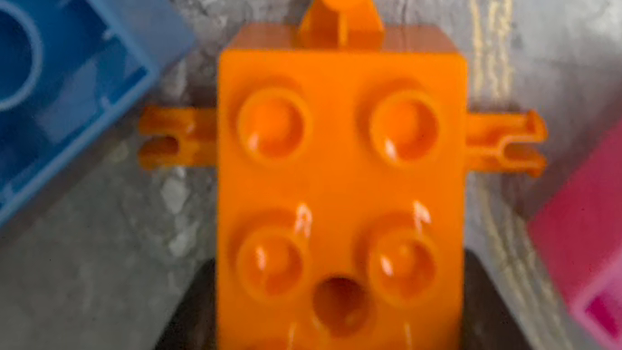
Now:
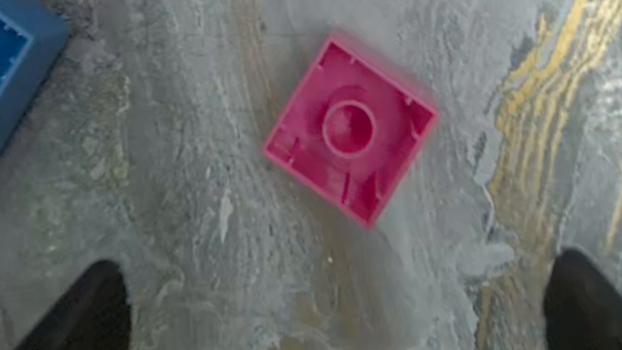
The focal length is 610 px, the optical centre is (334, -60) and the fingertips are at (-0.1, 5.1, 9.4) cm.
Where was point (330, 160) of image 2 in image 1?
out of view
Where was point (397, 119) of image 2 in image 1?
out of view
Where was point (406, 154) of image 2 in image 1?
out of view
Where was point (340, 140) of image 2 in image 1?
out of view
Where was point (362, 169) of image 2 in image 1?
out of view
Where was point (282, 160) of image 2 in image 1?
[605, 333]
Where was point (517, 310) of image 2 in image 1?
out of view
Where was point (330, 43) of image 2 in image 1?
out of view
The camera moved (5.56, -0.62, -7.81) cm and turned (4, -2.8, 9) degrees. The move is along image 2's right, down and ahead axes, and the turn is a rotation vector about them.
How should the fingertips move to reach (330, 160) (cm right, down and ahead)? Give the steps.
Same point in image 1: out of view, so can't triangulate
Estimated depth ≈ 14.8 cm
Right of the camera ≈ -0.1 cm
Down from the camera ≈ 5.0 cm
Offset = (right, down, depth) - fingertips = (-0.1, 5.0, 14.8) - (-0.1, 5.1, 9.4) = (0.0, -0.1, 5.4) cm
Between the fingers? no
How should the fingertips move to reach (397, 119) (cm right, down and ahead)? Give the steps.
Same point in image 1: out of view, so can't triangulate
Estimated depth ≈ 14.9 cm
Right of the camera ≈ 1.5 cm
Down from the camera ≈ 4.1 cm
Offset = (right, down, depth) - fingertips = (1.5, 4.1, 14.9) - (-0.1, 5.1, 9.4) = (1.6, -1.0, 5.5) cm
Between the fingers? no
